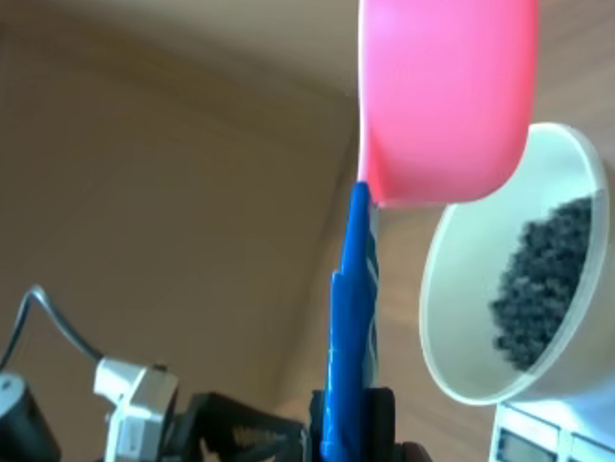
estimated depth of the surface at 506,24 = 11.7 centimeters
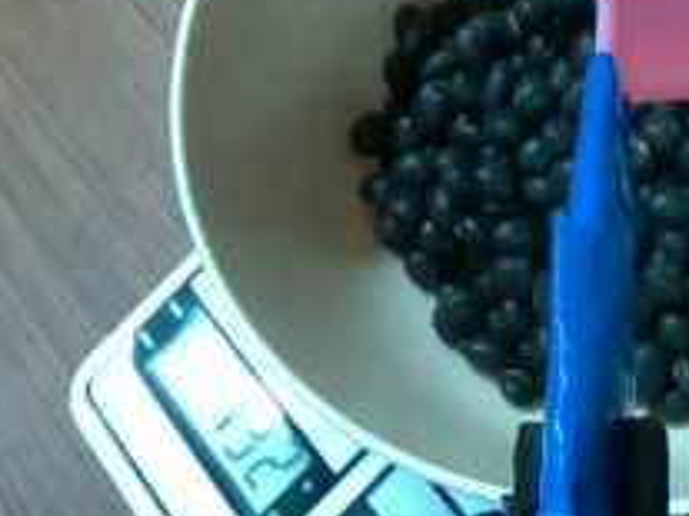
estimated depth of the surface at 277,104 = 22.6 centimeters
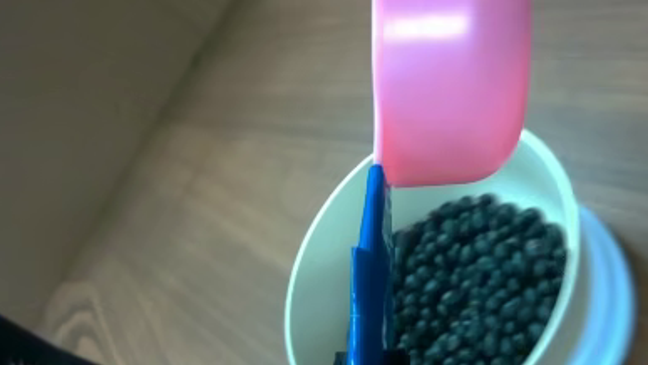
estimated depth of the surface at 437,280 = 30.0 centimeters
